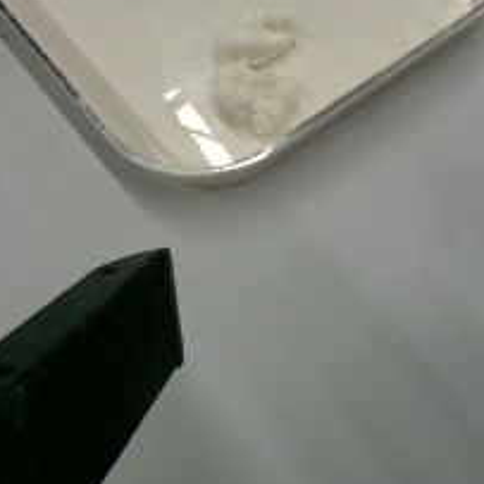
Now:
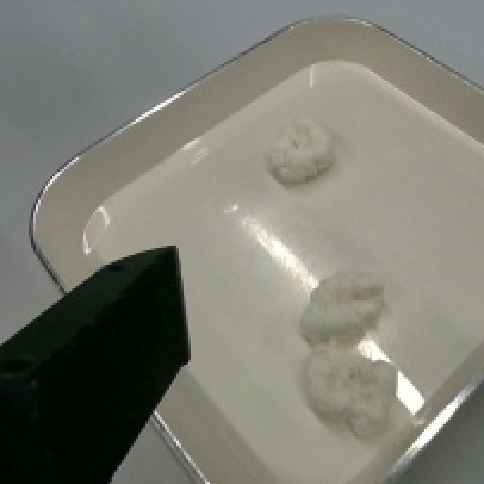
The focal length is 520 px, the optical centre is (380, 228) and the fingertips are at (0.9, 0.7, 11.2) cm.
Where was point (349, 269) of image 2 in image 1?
[263, 3]
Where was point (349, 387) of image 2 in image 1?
[252, 89]
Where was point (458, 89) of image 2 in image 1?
out of view
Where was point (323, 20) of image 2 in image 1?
out of view
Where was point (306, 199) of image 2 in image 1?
out of view
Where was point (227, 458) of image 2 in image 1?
[128, 129]
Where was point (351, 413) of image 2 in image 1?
[252, 109]
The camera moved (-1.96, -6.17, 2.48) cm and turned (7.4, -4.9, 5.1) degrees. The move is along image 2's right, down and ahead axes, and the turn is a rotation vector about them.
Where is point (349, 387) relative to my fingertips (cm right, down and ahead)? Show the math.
Match in image 1: (252, 89)
Lens distortion: small
With the camera's turn undone = (252, 89) rotated by (-7.4, 4.9, -5.1) degrees = (292, 170)
Shift in y = 170 − 387 = -217 px
Pixels from centre = 170 − 228 = -58 px
Depth = (focal length × move down − pixels from centre × move ahead) ÷ shift = (520 × (-6.17) − (-58) × 2.48) ÷ (-217) = (-3208.4 − (-143.84)) ÷ (-217) = -3064.56 ÷ (-217) = 14.1 cm
Right of the camera = (x − centre x) × depth ÷ focal length = (349 − 380) × 14.1 ÷ 520 = -0.8 cm
Down from the camera = (y − centre y) × depth ÷ focal length = (387 − 228) × 14.1 ÷ 520 = 4.3 cm
Offset = (right, down, depth) − fingertips = (-0.8, 4.3, 14.1) − (0.9, 0.7, 11.2) = (-1.7, 3.6, 2.9) cm
Between the fingers? no
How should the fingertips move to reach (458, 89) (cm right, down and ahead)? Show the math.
Match in image 1: out of view, so can't triangulate
Estimated depth ≈ 19.5 cm
Right of the camera = (x − centre x) × depth ÷ focal length = (458 − 380) × 19.5 ÷ 520 = 2.9 cm
Down from the camera = (y − centre y) × depth ÷ focal length = (89 − 228) × 19.5 ÷ 520 = -5.2 cm
Offset = (right, down, depth) − fingertips = (2.9, -5.2, 19.5) − (0.9, 0.7, 11.2) = (2.0, -5.9, 8.3) cm
Between the fingers? no
